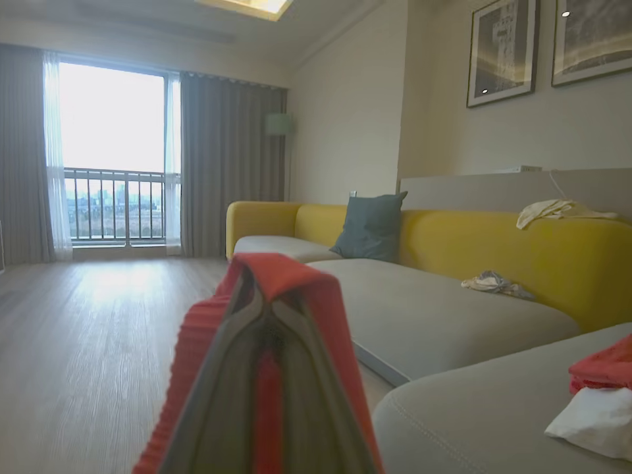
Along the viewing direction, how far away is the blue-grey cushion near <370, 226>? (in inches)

77.7

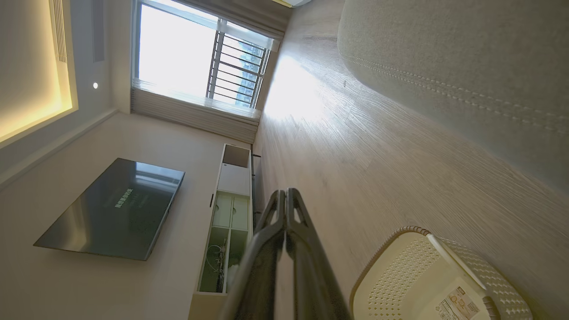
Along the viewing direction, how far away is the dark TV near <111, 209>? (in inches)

70.7

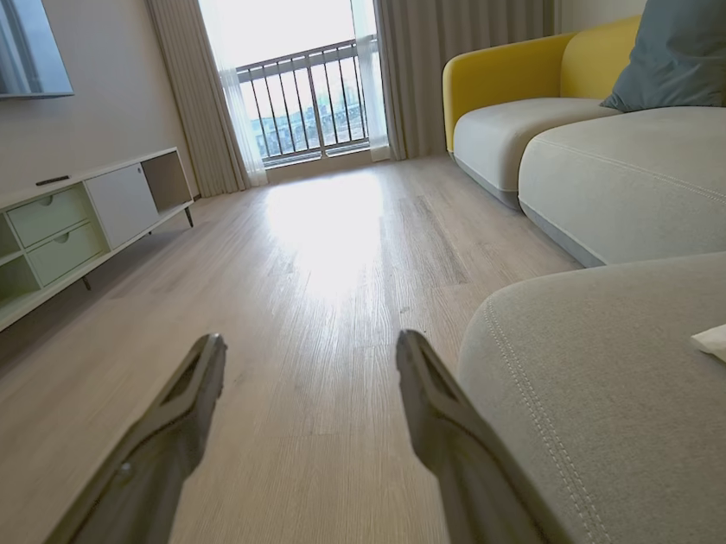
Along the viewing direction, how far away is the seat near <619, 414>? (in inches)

12.7

